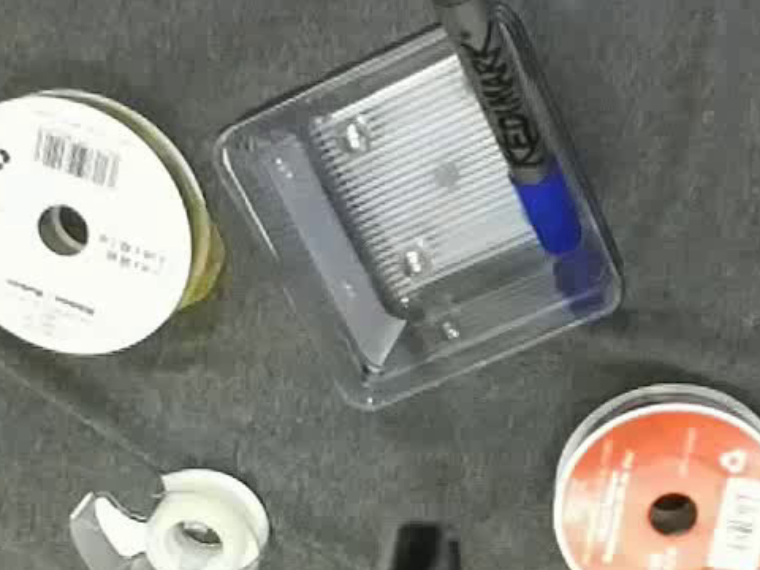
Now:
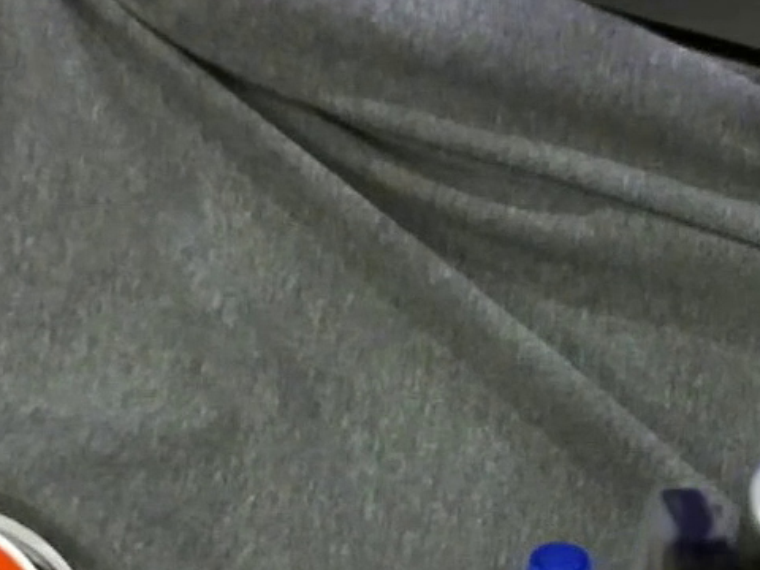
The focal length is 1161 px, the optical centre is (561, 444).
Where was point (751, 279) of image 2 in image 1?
out of view
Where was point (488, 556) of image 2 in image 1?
out of view
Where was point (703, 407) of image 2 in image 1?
out of view
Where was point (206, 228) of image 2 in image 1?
out of view
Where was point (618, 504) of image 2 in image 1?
out of view
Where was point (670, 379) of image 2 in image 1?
out of view
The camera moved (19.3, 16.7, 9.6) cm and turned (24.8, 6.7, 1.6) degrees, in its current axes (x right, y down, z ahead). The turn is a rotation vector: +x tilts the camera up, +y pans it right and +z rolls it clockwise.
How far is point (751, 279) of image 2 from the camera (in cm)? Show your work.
In image 1: out of view, so can't triangulate
Depth ~ 38.1 cm
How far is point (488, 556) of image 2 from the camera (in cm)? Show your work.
In image 1: out of view, so can't triangulate
Depth ~ 38.7 cm
